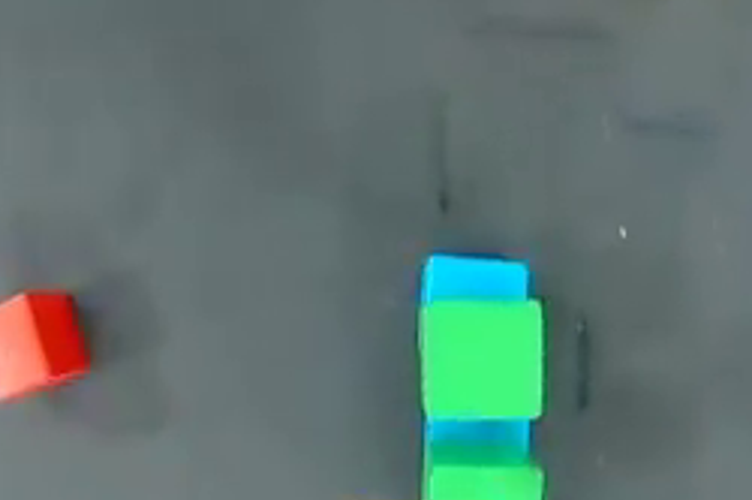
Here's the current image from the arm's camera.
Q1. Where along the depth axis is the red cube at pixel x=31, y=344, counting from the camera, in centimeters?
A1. About 17.5 centimeters.

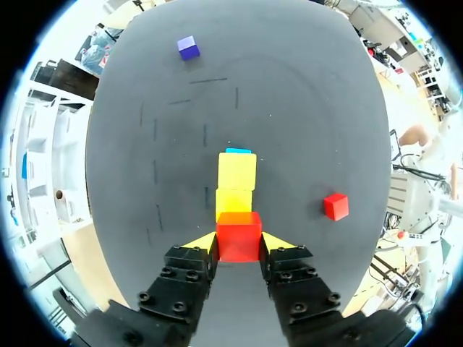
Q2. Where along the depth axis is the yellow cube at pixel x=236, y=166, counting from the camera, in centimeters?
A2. About 12.3 centimeters.

